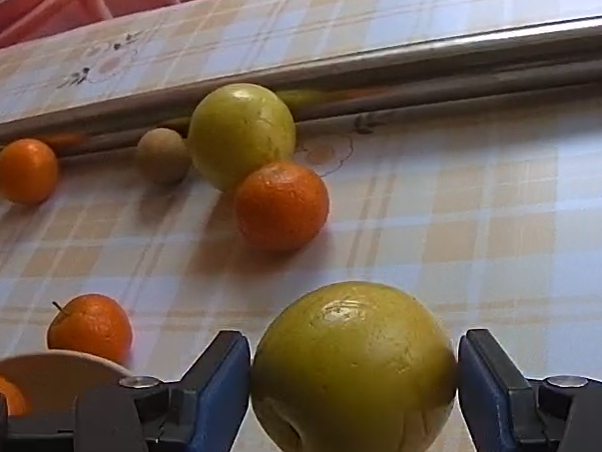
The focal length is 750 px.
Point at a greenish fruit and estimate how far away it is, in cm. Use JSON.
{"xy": [353, 380], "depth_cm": 12.9}
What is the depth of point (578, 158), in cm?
27.8
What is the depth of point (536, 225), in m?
0.262
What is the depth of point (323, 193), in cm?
29.0
